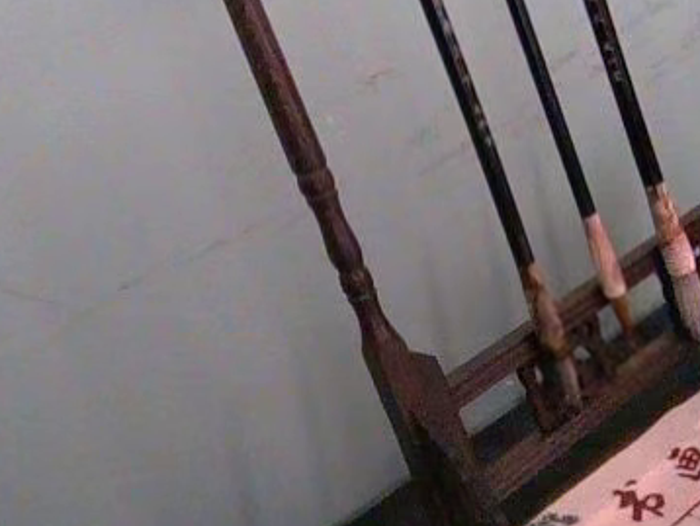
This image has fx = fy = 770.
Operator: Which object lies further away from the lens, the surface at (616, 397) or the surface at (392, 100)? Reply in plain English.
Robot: Of the surface at (616, 397) and the surface at (392, 100), the camera is farther from the surface at (392, 100).
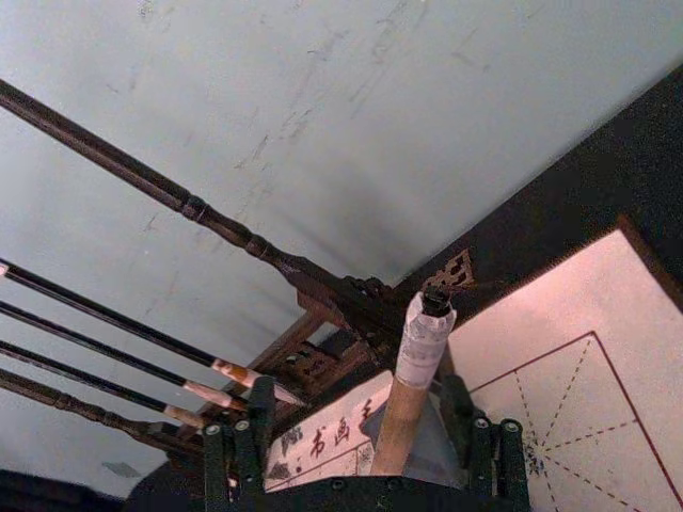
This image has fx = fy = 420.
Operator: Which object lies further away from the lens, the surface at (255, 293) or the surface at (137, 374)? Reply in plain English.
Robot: Of the surface at (255, 293) and the surface at (137, 374), the camera is farther from the surface at (137, 374).
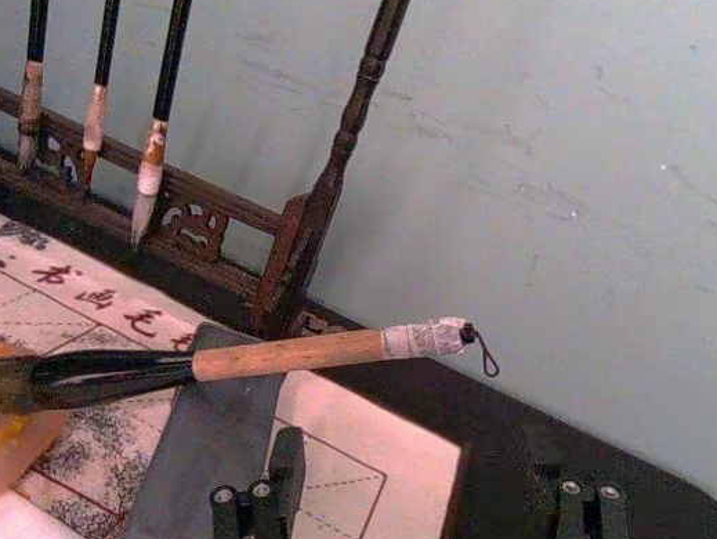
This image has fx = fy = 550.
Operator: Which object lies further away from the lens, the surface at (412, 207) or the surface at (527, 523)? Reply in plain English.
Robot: Of the surface at (412, 207) and the surface at (527, 523), the camera is farther from the surface at (412, 207).
